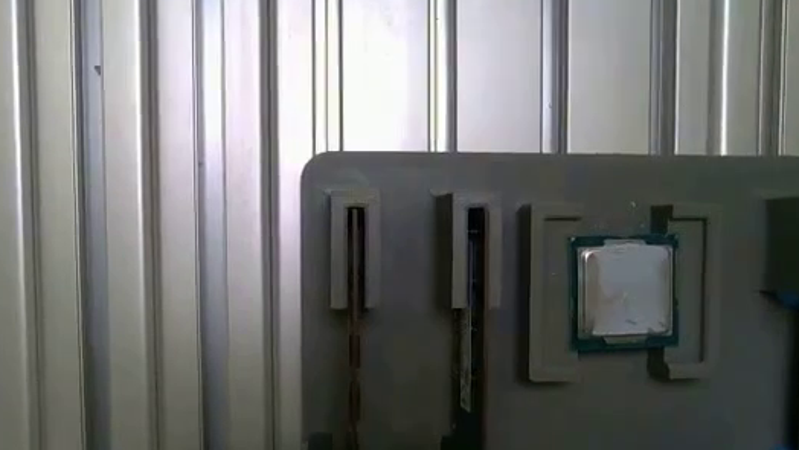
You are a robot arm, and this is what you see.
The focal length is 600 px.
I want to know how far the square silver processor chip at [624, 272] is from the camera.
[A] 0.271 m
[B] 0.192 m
B
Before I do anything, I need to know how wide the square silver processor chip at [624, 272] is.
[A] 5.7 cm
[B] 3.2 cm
B
